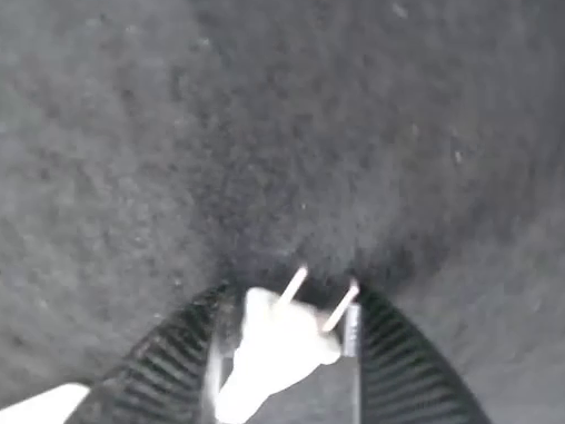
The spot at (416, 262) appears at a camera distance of 10.4 centimeters.
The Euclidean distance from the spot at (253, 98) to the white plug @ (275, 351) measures 6.0 centimeters.
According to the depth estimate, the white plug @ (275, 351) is 11.6 centimeters from the camera.
